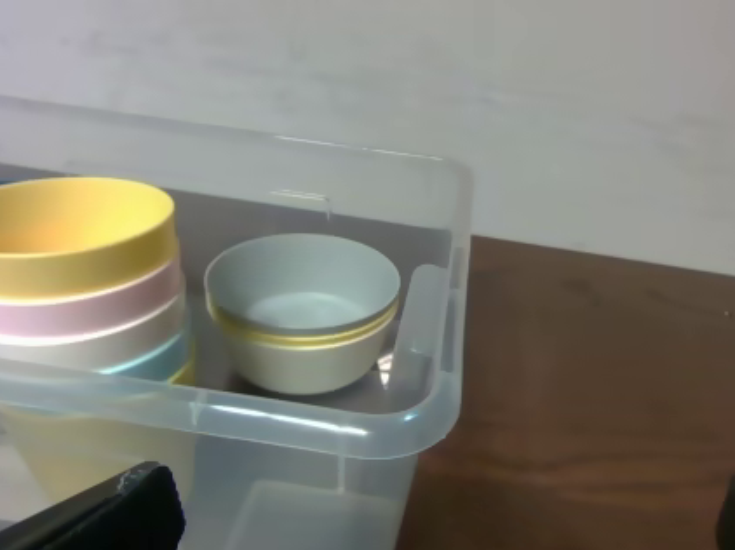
distance, fingertips to the yellow cup at (49,237) ... 215 mm
the container at (300,469) sideways correction ... left 45 mm
tool tip to the container at (300,469) along axis ... 72 mm
